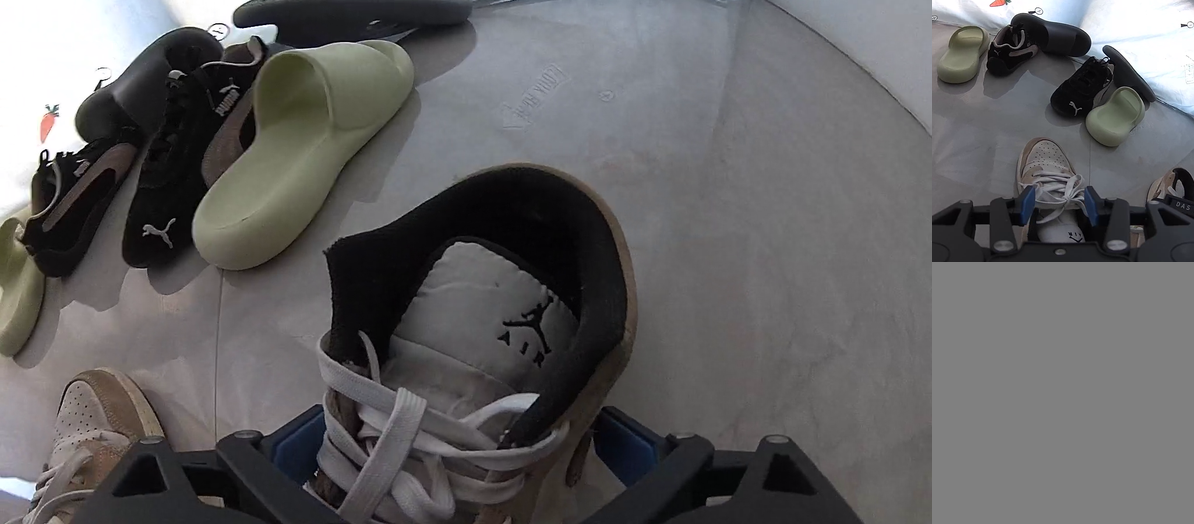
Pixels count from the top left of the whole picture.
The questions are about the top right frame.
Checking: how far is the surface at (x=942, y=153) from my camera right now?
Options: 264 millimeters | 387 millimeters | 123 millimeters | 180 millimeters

264 millimeters

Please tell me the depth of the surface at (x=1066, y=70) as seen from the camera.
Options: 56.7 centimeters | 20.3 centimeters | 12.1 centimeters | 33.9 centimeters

56.7 centimeters

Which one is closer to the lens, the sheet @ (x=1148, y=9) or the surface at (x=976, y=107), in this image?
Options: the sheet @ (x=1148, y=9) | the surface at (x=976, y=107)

the surface at (x=976, y=107)

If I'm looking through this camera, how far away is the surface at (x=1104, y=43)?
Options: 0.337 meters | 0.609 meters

0.609 meters

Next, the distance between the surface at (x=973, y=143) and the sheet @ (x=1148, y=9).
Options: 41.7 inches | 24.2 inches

24.2 inches

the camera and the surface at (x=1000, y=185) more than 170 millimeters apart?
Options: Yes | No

Yes

